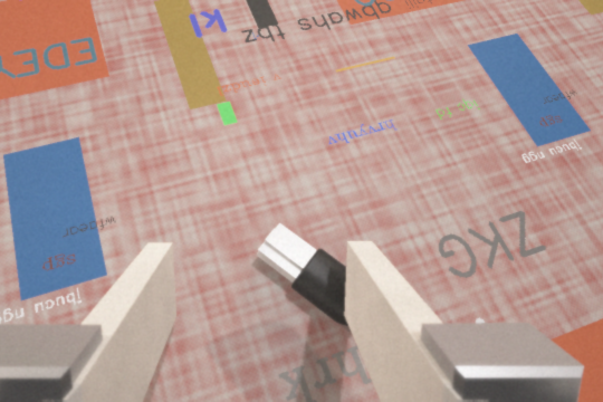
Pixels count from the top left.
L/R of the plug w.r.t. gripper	right
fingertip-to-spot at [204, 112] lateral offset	22 mm to the left
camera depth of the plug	128 mm
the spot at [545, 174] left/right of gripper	right
